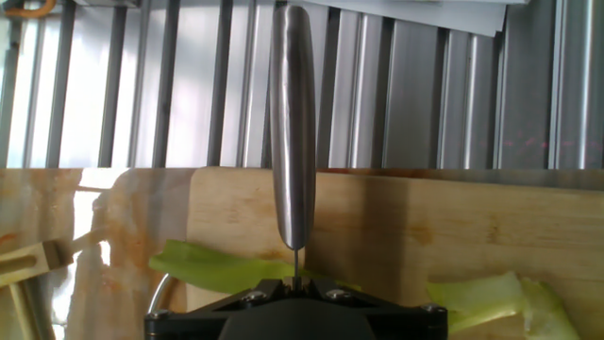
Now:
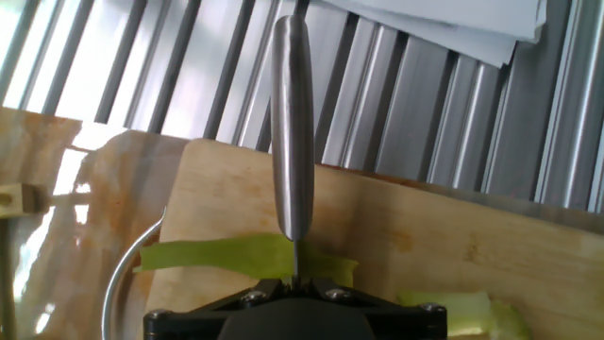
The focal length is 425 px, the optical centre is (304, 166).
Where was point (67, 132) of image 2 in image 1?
[74, 182]
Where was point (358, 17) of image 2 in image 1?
[339, 10]
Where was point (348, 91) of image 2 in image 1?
[343, 89]
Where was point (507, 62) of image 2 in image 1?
[500, 29]
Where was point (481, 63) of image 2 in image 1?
[474, 35]
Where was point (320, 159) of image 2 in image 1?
[326, 163]
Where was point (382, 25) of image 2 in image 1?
[365, 15]
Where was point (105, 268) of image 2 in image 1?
[138, 307]
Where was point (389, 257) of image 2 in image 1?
[411, 252]
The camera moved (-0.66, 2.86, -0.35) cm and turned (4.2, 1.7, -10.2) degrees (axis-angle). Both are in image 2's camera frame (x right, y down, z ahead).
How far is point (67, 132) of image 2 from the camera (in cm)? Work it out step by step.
In image 1: (74, 182)
Lens distortion: small
Corrected for the turn = (74, 182) rotated by (-4.2, -1.7, 10.2) degrees = (55, 171)
Disparity in y = 171 - 132 = 39 px
Pixels from centre = 171 - 166 = 5 px
Depth = (focal length × move down - pixels from centre × move ahead) / disparity = (425 × 2.86 - 5 × (-0.35)) / 39 = (1215.5 - (-1.75)) / 39 = 1217.25 / 39 = 31.2 cm
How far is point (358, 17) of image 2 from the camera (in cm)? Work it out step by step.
In image 1: (339, 10)
Lens distortion: small
Corrected for the turn = (339, 10) rotated by (-4.2, -1.7, 10.2) degrees = (349, 52)
Disparity in y = 52 - 17 = 35 px
Pixels from centre = 52 - 166 = -114 px
Depth = (focal length × move down - pixels from centre × move ahead) / disparity = (425 × 2.86 - (-114) × (-0.35)) / 35 = (1215.5 - 39.9) / 35 = 1175.6 / 35 = 33.6 cm
